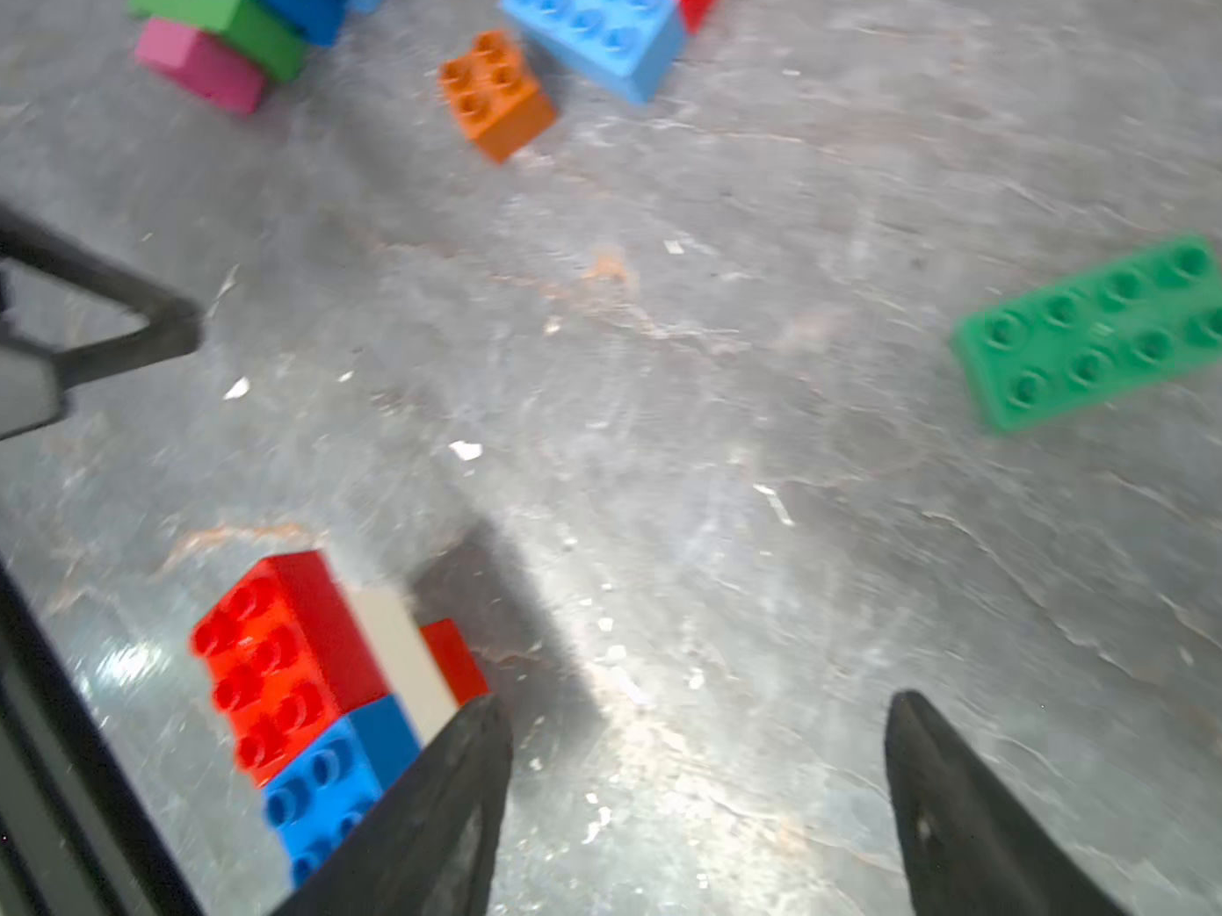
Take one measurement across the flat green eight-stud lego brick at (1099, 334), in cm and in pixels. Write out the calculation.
True span ≈ 3.2 cm
Edges: (1077, 275), (1121, 392)
Apparent span = √((1121 - 1077)² + (392 - 275)²) = 125 px
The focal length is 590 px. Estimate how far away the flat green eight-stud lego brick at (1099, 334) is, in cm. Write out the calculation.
Depth = focal length · true span / apparent span = 590 · 3.2 / 125 = 15.1 cm
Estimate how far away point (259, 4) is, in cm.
25.0
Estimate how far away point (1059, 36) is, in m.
0.191
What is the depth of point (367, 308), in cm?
24.3
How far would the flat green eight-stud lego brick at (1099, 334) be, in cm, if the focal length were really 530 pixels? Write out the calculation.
Depth = focal length · true span / apparent span = 530 · 3.2 / 125 = 13.6 cm
